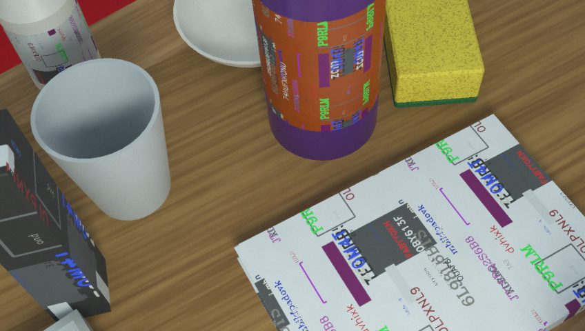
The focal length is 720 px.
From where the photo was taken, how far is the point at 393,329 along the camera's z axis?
0.469 metres

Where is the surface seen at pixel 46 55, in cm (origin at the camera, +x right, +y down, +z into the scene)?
(-19.4, -8.7, 57.0)

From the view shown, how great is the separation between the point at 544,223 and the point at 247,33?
296 mm

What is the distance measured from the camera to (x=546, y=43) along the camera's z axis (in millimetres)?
614

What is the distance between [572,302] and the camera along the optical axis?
47.2 centimetres

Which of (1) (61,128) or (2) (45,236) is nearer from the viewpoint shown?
(2) (45,236)

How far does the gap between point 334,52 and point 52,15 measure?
0.748ft

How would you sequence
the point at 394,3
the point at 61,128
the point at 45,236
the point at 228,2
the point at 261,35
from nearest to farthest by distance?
the point at 45,236 < the point at 261,35 < the point at 61,128 < the point at 394,3 < the point at 228,2

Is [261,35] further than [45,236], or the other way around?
[261,35]

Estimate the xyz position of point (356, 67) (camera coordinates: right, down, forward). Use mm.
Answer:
(42, -65, 478)

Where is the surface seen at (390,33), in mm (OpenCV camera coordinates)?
(78, -106, 578)

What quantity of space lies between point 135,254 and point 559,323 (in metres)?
0.300

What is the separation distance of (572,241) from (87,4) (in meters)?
1.460

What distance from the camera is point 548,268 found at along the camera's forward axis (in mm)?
486

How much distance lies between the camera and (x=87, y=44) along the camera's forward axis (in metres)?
0.593

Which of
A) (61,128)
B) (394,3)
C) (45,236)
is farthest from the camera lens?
(394,3)

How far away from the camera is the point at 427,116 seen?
0.580 meters

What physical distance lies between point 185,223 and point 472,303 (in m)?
0.215

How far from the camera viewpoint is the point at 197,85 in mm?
610

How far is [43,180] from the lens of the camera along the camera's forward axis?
40.8 cm

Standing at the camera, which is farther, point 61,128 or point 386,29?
point 386,29

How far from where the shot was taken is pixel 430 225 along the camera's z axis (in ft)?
1.665

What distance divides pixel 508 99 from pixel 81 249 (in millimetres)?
351
